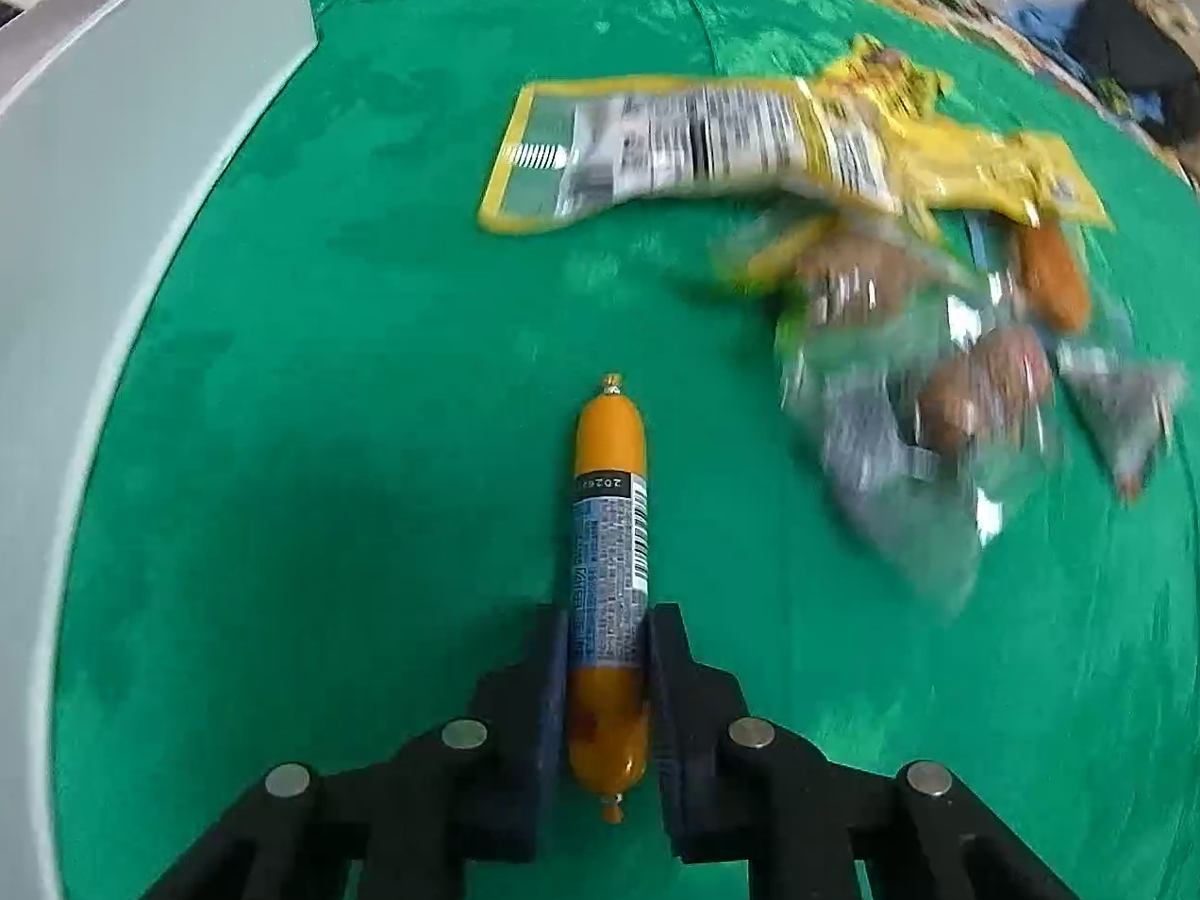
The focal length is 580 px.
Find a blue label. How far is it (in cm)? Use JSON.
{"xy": [609, 524], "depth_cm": 12.4}
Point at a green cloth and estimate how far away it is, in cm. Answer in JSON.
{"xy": [370, 355], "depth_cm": 14.7}
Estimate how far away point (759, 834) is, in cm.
6.2
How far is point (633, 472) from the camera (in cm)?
13.1
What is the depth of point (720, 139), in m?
0.161
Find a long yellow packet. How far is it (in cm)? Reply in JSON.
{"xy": [749, 145], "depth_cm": 15.7}
